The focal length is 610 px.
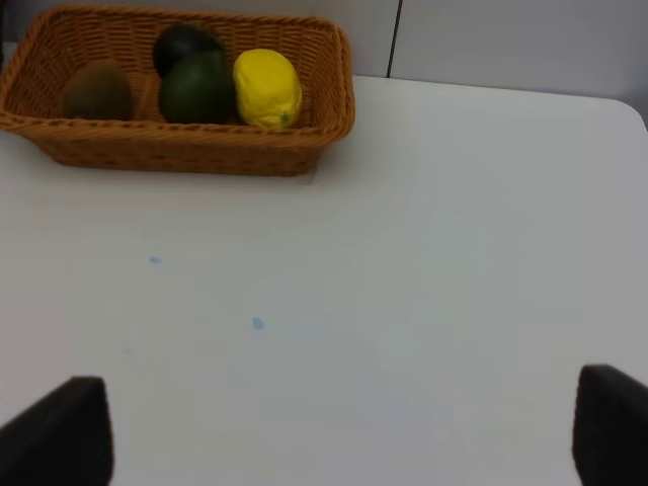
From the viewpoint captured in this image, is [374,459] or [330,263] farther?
[330,263]

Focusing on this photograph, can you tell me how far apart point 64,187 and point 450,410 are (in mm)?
372

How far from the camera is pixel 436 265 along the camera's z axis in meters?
0.504

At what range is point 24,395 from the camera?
0.401 m

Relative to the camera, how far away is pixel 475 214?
0.549 metres

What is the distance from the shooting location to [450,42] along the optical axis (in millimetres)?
657

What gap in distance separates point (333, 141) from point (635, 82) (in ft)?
1.278

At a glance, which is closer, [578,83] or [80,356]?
[80,356]

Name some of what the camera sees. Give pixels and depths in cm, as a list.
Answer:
- orange basket (193, 152): 52.2 cm

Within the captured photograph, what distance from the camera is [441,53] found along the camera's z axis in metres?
0.668

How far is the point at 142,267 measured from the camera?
1.578 ft

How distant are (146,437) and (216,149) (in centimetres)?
24.2

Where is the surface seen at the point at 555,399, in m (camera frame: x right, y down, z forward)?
(0.161, 0.105, 0.426)

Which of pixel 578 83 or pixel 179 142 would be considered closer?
pixel 179 142

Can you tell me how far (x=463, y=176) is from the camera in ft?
1.919

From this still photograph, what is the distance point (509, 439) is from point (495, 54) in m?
0.430

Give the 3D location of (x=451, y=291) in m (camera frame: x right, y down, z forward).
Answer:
(0.103, 0.035, 0.486)

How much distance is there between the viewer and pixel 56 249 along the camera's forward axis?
0.488m
